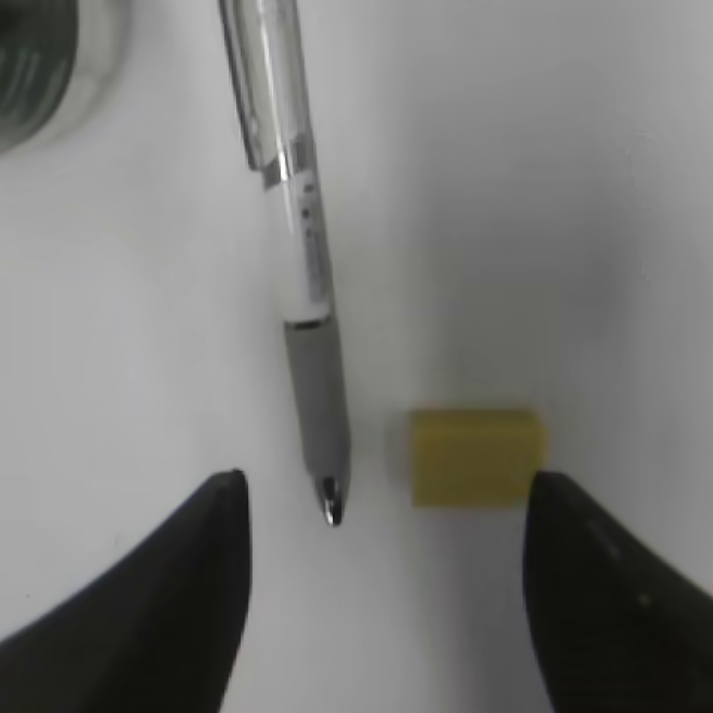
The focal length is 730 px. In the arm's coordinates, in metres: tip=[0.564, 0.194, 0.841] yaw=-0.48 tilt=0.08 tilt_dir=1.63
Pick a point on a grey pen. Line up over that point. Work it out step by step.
Grey pen: pixel (262, 28)
Going straight down, the gripper lands at: (391, 383)
Error right in the image ~ -0.027 m
Error up in the image ~ 0.081 m
Image right, in the arm's axes = (cos(yaw), sin(yaw)) = (cos(-0.48), sin(-0.48)) = (0.887, -0.462)
Image up, in the arm's axes = (-sin(yaw), cos(yaw)) = (0.462, 0.887)
Move = error right * image right + error up * image up = -0.027 * (0.887, -0.462) + 0.081 * (0.462, 0.887) = (0.013, 0.084) m
Goal = tip + move = (0.564, 0.194) + (0.013, 0.084) = (0.577, 0.278) m
Distance to move = sqrt(0.013**2 + 0.084**2) = 0.085 m
Already lined up (within 0.02 m)? 0.085 >= 0.02, so no
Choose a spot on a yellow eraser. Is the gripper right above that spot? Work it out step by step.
Yellow eraser: pixel (477, 459)
Going straight down, the gripper lands at: (391, 383)
Error right in the image ~ 0.021 m
Error up in the image ~ -0.015 m
Image right, in the arm's axes = (cos(yaw), sin(yaw)) = (cos(-0.48), sin(-0.48)) = (0.887, -0.462)
Image up, in the arm's axes = (-sin(yaw), cos(yaw)) = (0.462, 0.887)
Move = error right * image right + error up * image up = 0.021 * (0.887, -0.462) + (-0.015) * (0.462, 0.887) = (0.012, -0.023) m
Goal = tip + move = (0.564, 0.194) + (0.012, -0.023) = (0.576, 0.171) m
Distance to move = sqrt(0.012**2 + (-0.023)**2) = 0.026 m
Lined up (within 0.02 m)? 0.026 >= 0.02, so no
